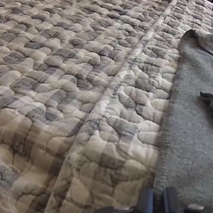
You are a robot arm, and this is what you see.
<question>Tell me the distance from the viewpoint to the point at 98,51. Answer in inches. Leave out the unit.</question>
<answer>11.9</answer>
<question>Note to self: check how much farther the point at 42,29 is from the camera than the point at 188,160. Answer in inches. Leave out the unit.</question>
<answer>5.3</answer>
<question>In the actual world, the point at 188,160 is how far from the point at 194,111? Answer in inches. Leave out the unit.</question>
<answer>2.4</answer>
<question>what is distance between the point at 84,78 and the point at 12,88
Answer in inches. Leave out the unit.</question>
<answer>2.5</answer>
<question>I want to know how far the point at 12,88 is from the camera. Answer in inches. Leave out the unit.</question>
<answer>9.3</answer>
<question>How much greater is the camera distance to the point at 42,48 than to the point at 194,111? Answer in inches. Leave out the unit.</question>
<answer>2.2</answer>
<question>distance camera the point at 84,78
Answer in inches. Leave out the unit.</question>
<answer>10.3</answer>
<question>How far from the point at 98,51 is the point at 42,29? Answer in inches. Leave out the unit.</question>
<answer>2.8</answer>
